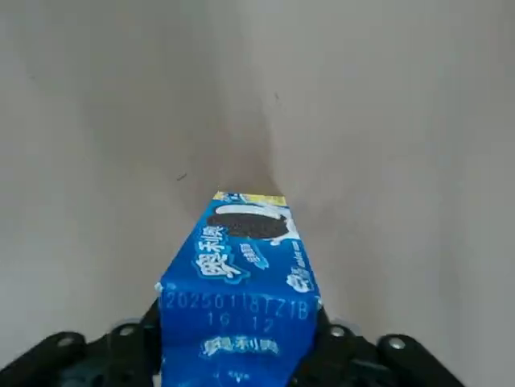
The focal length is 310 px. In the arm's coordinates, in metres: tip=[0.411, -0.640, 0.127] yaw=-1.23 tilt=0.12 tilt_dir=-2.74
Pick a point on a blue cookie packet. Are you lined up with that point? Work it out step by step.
Blue cookie packet: pixel (242, 275)
Spot straight below the gripper: (242, 299)
Error right in the picture ≈ 0.002 m
Error up in the picture ≈ 0.029 m
Picture right, in the arm's axes = (cos(yaw), sin(yaw)) = (cos(-1.23), sin(-1.23)) = (0.334, -0.942)
Picture up, in the arm's axes = (-sin(yaw), cos(yaw)) = (0.942, 0.334)
Move = error right × picture right + error up × picture up = 0.002 × (0.334, -0.942) + 0.029 × (0.942, 0.334) = (0.028, 0.008) m
Target = tip + move = (0.411, -0.640) + (0.028, 0.008) = (0.439, -0.632) m
Distance to move = √(0.028² + 0.008²) = 0.029 m
Lined up (within 0.02 m)? 0.029 ≥ 0.02, so no
